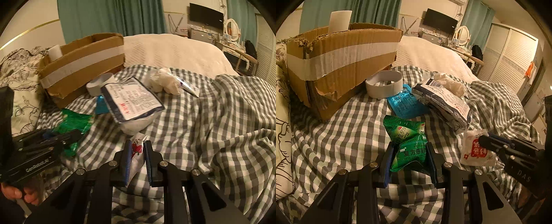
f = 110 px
the tube @ (188, 86) range from camera: 23.6 cm
estimated depth of the white-and-navy pack @ (132, 99): 17.1 cm
the point at (86, 149) z-depth: 16.9 cm
the white-and-navy pack @ (132, 99) to the point at (165, 45) dist: 39.0 cm
depth order the point at (211, 132) vs the point at (104, 140) - farther: the point at (104, 140)
